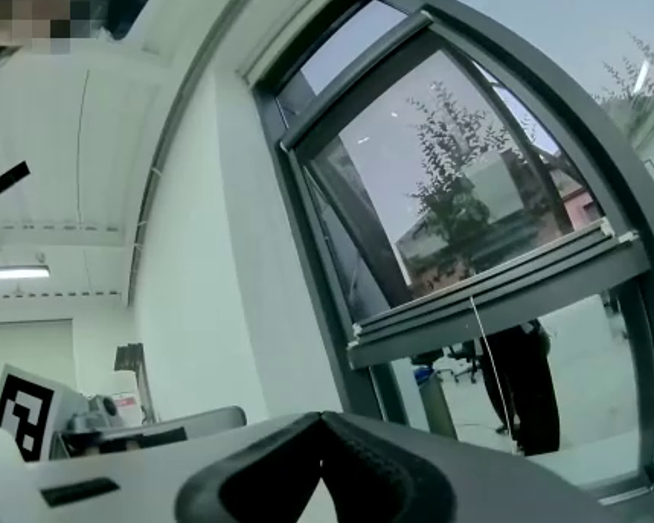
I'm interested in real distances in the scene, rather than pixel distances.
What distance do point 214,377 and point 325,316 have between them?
394 millimetres

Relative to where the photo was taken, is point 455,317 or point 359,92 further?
point 359,92

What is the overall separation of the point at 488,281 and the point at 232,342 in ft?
1.99

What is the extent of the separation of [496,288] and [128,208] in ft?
8.20

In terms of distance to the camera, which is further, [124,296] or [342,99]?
[124,296]

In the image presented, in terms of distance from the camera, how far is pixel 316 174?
81.1cm

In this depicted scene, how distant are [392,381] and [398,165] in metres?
0.70

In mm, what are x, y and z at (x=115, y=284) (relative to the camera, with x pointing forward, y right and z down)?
(2627, -3067, 214)

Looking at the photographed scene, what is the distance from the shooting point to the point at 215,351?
1.961 ft

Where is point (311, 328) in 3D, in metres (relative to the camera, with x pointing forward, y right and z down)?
(0.630, -0.043, 0.188)

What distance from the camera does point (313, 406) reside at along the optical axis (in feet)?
1.65

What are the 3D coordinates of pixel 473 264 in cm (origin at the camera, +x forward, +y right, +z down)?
(48.2, 33.2, -0.2)

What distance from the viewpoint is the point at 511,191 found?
0.44 meters

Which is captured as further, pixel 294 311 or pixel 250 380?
pixel 294 311

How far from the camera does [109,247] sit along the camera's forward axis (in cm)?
190.1

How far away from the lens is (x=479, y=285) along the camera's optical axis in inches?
17.24

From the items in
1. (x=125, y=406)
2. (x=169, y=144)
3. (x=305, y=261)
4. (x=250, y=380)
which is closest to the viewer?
(x=250, y=380)

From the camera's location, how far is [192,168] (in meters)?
0.91

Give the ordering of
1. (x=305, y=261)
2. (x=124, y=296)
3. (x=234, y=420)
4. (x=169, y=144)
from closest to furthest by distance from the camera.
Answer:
1. (x=234, y=420)
2. (x=305, y=261)
3. (x=169, y=144)
4. (x=124, y=296)

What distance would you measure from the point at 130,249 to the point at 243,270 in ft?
8.04

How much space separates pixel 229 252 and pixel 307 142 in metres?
0.54

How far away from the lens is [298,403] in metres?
0.48

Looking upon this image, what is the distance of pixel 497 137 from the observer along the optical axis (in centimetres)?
46.0
